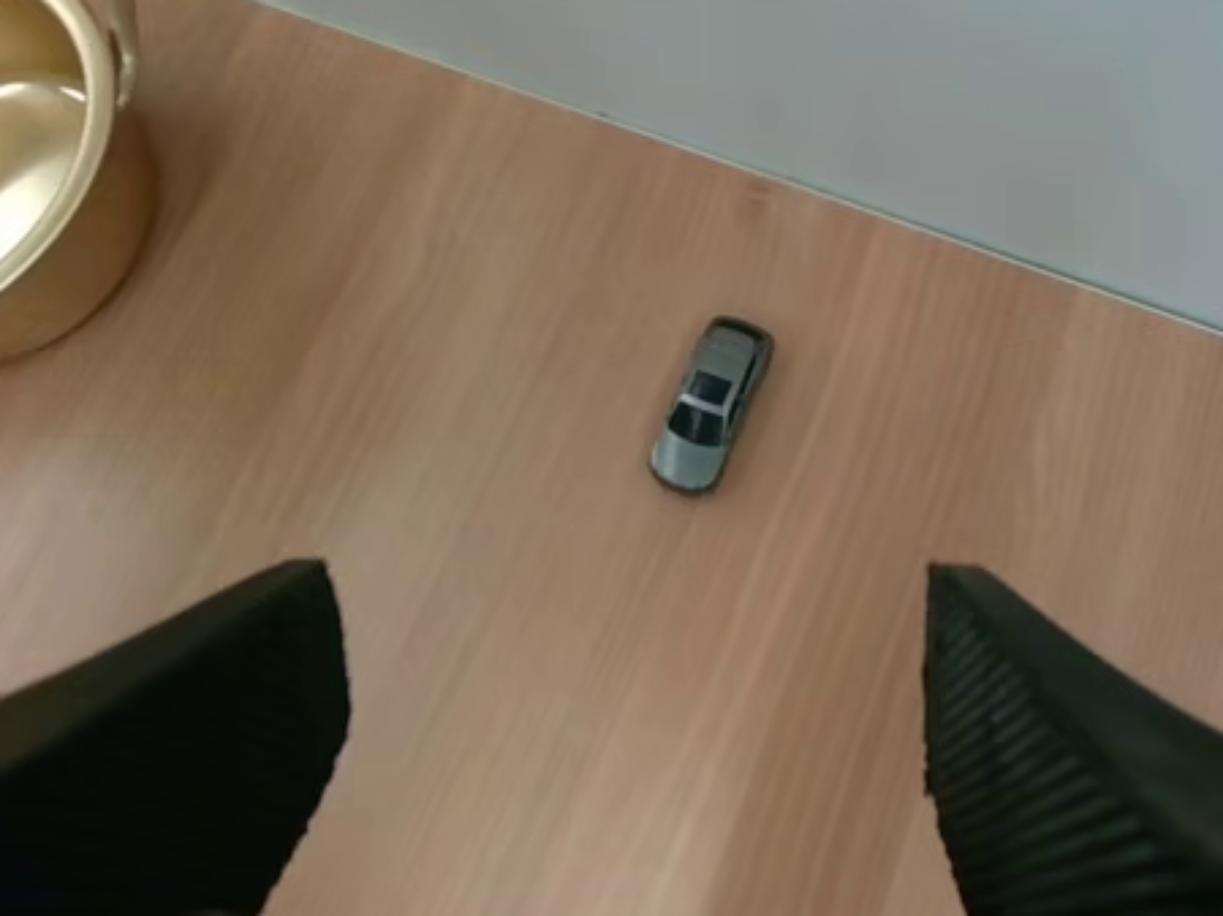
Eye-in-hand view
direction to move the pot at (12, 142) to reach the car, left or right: right
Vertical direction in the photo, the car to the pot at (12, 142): up.
